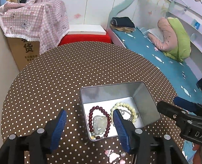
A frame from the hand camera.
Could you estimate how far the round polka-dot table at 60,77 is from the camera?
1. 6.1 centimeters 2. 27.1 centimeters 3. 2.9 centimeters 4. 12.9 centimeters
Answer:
2.
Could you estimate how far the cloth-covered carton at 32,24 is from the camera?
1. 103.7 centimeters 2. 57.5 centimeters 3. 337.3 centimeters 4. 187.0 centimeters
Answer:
2.
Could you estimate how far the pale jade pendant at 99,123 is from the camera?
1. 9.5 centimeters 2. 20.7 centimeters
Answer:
2.
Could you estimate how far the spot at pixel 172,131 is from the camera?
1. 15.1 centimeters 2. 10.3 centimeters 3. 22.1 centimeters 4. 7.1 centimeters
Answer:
3.
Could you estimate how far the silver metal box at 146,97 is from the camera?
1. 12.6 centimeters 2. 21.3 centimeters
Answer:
2.
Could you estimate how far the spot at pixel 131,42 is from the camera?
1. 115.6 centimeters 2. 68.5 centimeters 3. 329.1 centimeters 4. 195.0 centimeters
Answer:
1.
